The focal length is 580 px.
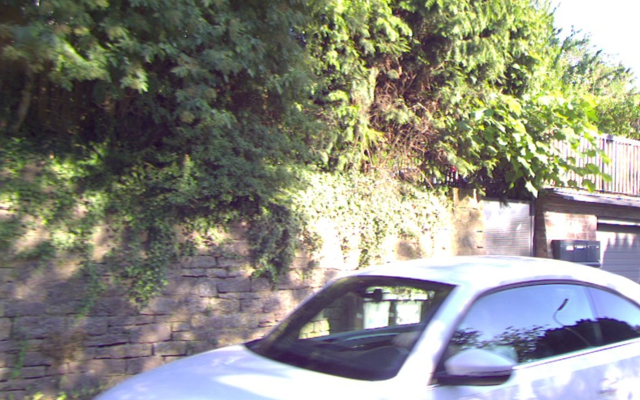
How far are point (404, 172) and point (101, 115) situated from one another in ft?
13.0

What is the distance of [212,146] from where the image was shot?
601cm

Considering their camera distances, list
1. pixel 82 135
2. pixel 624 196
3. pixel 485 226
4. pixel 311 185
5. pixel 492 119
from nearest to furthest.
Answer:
1. pixel 82 135
2. pixel 311 185
3. pixel 492 119
4. pixel 485 226
5. pixel 624 196

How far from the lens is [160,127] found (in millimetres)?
6975

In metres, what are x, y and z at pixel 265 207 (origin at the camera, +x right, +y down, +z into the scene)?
(-0.63, 0.09, 6.84)

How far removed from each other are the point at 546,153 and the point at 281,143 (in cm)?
458

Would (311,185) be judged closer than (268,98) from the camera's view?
No

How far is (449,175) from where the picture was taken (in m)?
10.1

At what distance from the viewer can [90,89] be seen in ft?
18.0

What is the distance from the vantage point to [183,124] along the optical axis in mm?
5877

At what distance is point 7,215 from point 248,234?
7.83 ft

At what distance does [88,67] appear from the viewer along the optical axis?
16.2 feet

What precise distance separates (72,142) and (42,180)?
0.58 meters

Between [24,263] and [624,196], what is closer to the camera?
[24,263]

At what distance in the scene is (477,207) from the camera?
911cm

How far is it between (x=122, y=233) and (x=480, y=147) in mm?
4992

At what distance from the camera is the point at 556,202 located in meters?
9.88

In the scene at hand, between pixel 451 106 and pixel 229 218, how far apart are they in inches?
139

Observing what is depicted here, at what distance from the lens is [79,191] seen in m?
5.82

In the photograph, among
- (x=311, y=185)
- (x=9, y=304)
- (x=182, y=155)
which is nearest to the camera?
(x=9, y=304)

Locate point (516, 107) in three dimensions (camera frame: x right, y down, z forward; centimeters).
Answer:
(285, -128, 836)

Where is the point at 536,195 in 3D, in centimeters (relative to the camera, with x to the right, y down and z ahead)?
(368, -7, 969)

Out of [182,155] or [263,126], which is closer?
[182,155]
